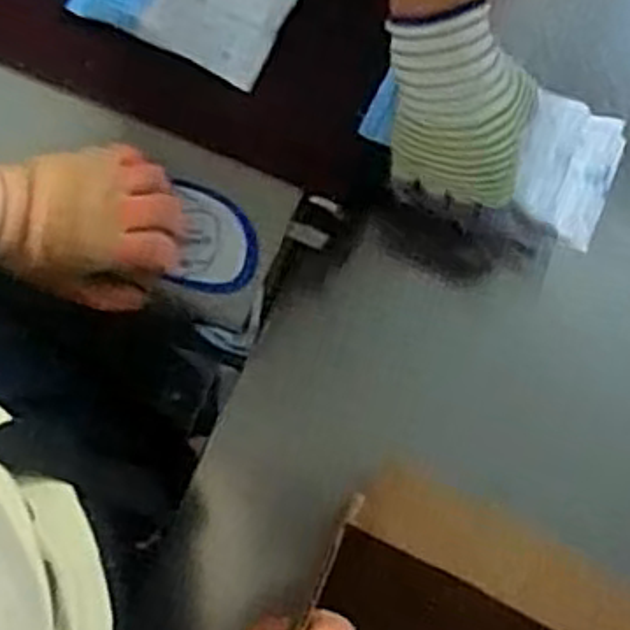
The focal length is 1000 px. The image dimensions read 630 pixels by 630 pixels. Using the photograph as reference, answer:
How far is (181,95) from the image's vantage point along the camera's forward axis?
2.325 feet

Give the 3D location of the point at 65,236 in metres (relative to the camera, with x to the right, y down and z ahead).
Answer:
(-0.150, -0.048, 0.603)

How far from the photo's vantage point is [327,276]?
2.551 feet

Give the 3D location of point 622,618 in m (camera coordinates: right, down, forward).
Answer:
(0.163, 0.162, 0.539)

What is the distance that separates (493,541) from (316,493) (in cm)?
24.4

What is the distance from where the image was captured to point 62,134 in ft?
2.144

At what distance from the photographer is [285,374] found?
0.783 m

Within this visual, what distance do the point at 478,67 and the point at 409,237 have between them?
22.5cm

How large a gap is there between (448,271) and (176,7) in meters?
0.285

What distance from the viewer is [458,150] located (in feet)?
1.956

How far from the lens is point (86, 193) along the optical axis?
60.4 centimetres

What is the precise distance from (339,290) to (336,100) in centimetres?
14.8

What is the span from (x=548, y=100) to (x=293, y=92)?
0.584ft

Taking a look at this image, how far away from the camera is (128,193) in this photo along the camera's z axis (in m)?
0.606

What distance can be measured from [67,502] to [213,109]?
35.1cm

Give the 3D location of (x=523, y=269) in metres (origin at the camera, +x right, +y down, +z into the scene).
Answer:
(0.162, -0.036, 0.783)

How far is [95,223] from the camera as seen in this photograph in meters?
0.604

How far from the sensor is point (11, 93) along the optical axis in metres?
0.657
